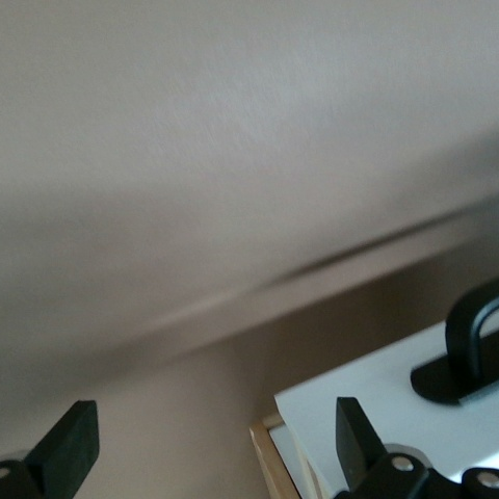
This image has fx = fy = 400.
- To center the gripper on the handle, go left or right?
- Right
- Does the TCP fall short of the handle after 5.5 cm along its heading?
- No
